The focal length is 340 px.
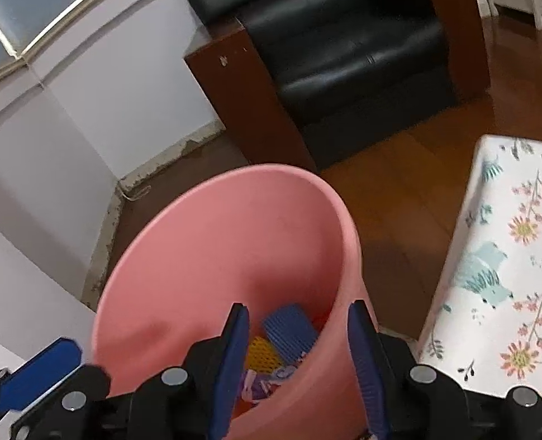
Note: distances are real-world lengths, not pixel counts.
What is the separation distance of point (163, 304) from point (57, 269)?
1101mm

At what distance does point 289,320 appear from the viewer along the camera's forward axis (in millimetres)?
361

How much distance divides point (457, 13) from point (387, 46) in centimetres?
26.6

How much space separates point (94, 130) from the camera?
1.568 m

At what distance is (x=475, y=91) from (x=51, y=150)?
173.0 cm

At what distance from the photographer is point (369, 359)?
8.8 cm

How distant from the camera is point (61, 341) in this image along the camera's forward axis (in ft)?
0.487

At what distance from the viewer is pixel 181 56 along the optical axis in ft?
4.717

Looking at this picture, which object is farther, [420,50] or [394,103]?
[394,103]

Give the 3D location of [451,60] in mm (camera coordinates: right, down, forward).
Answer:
(557, -509, 891)

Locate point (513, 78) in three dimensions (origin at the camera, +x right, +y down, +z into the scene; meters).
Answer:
(0.910, -0.552, 0.989)

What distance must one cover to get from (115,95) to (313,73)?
42.54 inches

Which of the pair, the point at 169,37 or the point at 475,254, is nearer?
the point at 475,254

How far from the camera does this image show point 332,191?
22.0 centimetres

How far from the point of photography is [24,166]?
1.115 meters

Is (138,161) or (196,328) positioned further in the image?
(138,161)

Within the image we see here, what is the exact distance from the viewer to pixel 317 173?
1.096 metres

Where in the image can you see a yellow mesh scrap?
(263, 352)
